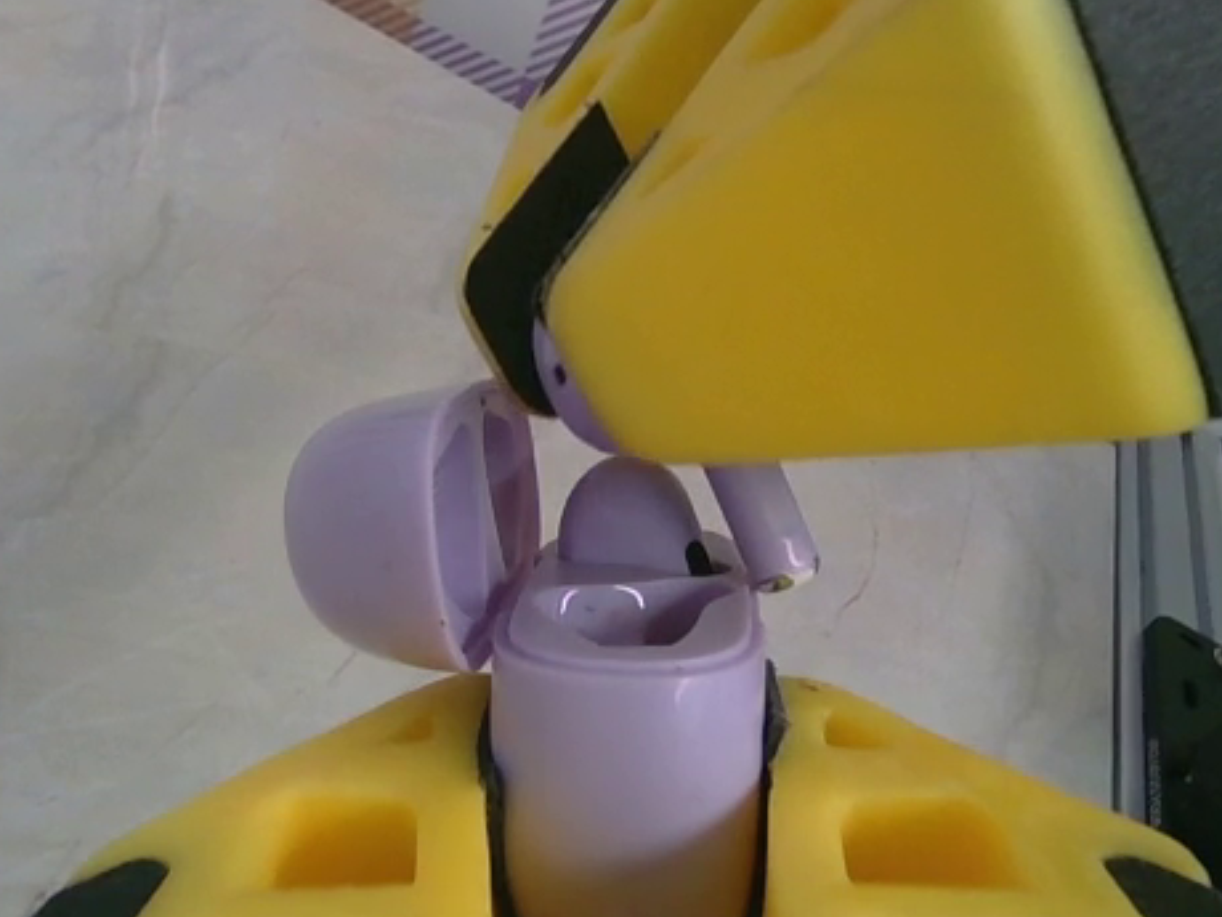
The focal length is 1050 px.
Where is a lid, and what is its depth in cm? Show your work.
Position in the image: (413, 495)
Edges: (395, 398), (434, 669)
Apparent size = sqrt((434 - 395)^2 + (669 - 398)^2) = 274 px
Physical size ≈ 2.0 cm
Depth = focal length * physical size / apparent size = 1050 * 2.0 / 274 = 7.7 cm
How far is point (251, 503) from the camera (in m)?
0.354
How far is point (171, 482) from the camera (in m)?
0.348
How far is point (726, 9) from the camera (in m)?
0.101
